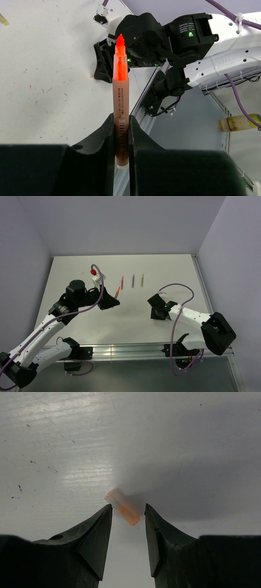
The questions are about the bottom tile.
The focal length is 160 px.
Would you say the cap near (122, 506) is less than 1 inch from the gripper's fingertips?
Yep.
